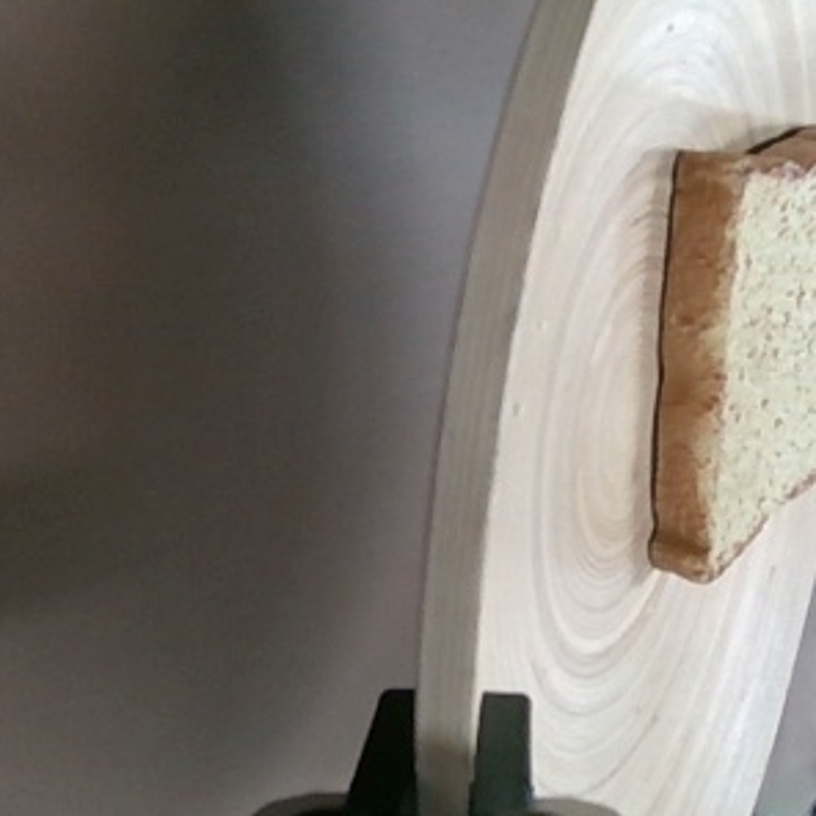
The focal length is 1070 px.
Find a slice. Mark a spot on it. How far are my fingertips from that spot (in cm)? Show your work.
Where the fingertips would meet: pixel (451, 796), depth ≈ 16.4 cm
Slice: pixel (795, 268), depth ≈ 25.6 cm
Forward = object depth − fingertip depth = 25.6 − 16.4 = 9.2 cm
Right of the fingertips ≈ 7.7 cm
Down from the fingertips ≈ -9.2 cm
Total distance = √(forward² + right² + down²) = √(9.2² + 7.7² + (-9.2)²) = 15.1 cm
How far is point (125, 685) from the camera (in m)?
0.283
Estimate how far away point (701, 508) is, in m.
0.243
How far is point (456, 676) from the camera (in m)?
0.133
